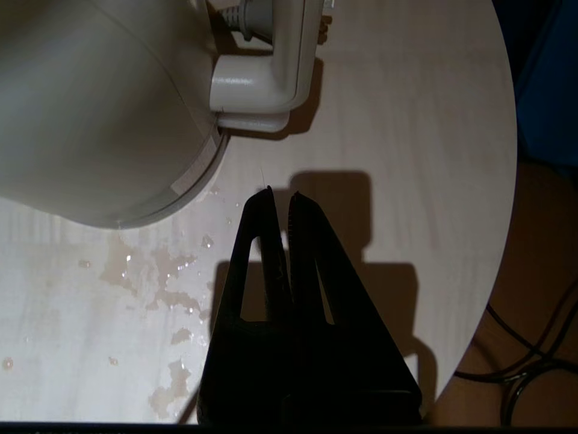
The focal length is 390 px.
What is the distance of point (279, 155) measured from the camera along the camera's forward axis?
0.735ft

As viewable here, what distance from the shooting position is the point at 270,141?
0.738 ft

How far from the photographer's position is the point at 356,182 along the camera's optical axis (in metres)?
0.22

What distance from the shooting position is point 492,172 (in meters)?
0.23

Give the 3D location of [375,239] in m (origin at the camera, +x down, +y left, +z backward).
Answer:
(0.012, -0.047, -0.219)

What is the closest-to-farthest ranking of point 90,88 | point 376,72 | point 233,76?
point 90,88, point 233,76, point 376,72

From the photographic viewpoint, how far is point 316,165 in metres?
0.22

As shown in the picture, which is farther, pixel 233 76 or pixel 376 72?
pixel 376 72

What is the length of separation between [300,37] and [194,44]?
0.04m

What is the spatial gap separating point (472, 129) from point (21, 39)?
0.730 ft

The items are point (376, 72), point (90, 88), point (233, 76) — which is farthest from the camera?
point (376, 72)

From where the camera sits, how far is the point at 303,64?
0.16 metres

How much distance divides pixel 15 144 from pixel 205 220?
0.12 m

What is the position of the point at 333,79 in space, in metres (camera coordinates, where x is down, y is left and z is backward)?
(-0.082, -0.026, -0.235)

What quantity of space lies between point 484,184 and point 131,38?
0.20 m

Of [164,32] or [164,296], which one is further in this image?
[164,296]

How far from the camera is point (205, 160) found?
0.20 metres

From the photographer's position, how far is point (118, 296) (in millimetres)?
210

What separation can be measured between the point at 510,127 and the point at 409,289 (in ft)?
0.37

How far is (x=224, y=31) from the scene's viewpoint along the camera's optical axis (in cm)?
23.9

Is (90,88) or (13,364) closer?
(90,88)

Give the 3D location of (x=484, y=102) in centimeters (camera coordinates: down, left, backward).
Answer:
(-6.7, -11.4, -23.7)

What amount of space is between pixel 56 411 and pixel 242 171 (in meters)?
0.17
